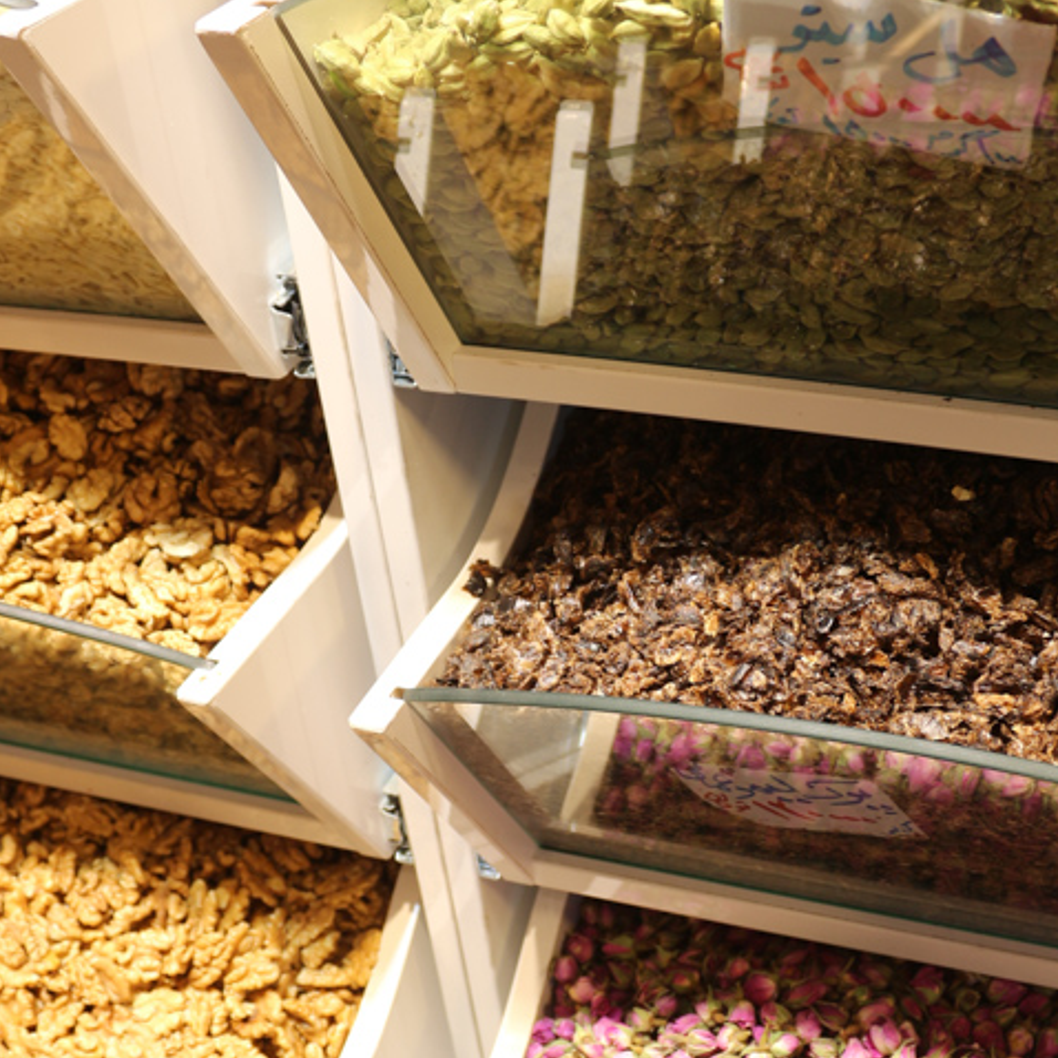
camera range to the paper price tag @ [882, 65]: 552 mm.
